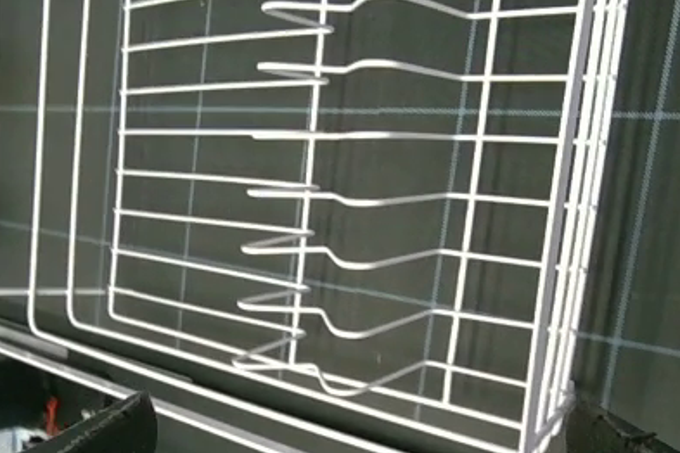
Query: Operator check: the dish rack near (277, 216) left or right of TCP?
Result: Easy: left.
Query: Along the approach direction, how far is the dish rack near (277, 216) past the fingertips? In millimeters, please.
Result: 260mm ahead.
